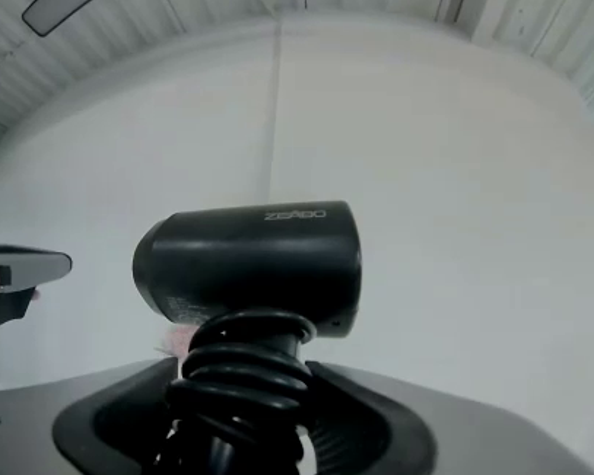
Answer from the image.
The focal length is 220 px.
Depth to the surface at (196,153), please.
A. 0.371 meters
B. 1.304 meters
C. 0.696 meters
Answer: C. 0.696 meters
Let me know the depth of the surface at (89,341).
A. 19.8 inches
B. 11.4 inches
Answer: A. 19.8 inches
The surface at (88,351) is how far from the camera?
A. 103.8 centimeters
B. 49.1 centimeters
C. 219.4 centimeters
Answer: B. 49.1 centimeters
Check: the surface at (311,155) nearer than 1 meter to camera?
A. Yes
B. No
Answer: A. Yes
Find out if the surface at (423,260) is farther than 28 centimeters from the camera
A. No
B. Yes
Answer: B. Yes
